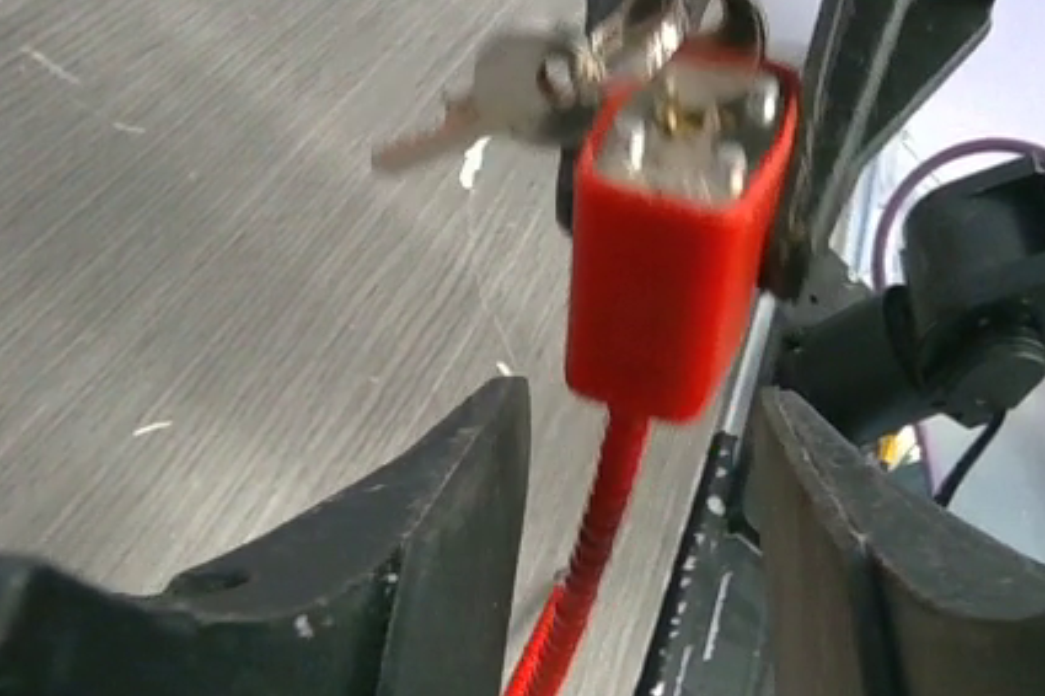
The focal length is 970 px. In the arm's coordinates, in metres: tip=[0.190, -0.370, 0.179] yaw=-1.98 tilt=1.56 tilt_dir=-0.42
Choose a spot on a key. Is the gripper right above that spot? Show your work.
Key: at (512, 104)
Where the gripper would land: (230, 656)
Gap right in the picture ≈ -0.049 m (measured parallel to the ground, though from here the point appears right of the landing spot)
Gap up in the picture ≈ -0.002 m
Picture right, in the arm's axes = (cos(yaw), sin(yaw)) = (cos(-1.98), sin(-1.98)) = (-0.398, -0.917)
Picture up, in the arm's axes = (-sin(yaw), cos(yaw)) = (0.917, -0.398)
Move = gap right × picture right + gap up × picture up = -0.049 × (-0.398, -0.917) + (-0.002) × (0.917, -0.398) = (0.018, 0.046) m
Goal = tip + move = (0.190, -0.370) + (0.018, 0.046) = (0.208, -0.324) m
Length of the move = √(0.018² + 0.046²) = 0.049 m
Lined up (within 0.02 m)? 0.049 ≥ 0.02, so no
